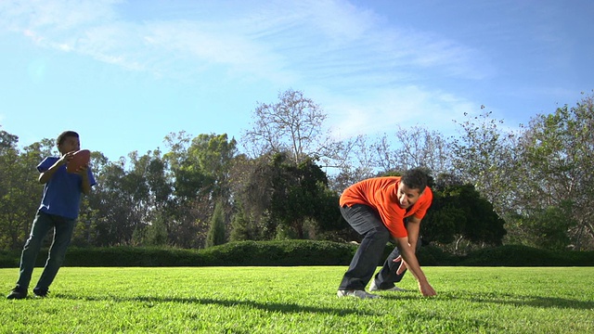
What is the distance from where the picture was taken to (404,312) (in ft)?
12.4

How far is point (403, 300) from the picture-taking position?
466cm

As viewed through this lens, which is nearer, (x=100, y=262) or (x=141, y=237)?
(x=100, y=262)

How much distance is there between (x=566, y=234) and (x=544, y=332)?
2828 cm

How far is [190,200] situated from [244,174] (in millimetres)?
18859

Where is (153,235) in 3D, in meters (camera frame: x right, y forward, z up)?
(-9.20, 31.56, -4.37)

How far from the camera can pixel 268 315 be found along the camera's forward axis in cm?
354

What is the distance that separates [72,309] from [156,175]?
51.6 meters

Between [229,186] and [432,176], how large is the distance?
61.2ft

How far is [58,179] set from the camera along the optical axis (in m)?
5.07

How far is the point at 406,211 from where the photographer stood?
528 cm

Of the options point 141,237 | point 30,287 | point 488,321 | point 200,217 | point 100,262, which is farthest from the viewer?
point 200,217

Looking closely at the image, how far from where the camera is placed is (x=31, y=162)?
33.2 meters

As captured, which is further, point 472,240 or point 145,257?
point 472,240

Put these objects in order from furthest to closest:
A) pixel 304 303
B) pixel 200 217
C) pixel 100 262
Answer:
pixel 200 217
pixel 100 262
pixel 304 303

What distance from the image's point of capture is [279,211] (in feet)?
99.9

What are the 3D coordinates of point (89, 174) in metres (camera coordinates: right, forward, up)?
(-2.20, 5.23, -0.08)

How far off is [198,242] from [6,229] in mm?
16575

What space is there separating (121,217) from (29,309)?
46622mm

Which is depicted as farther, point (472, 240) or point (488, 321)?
point (472, 240)

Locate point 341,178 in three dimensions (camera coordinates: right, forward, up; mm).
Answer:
(3210, 35844, -845)

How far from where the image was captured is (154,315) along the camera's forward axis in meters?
3.46

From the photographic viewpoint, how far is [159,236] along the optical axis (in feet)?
105
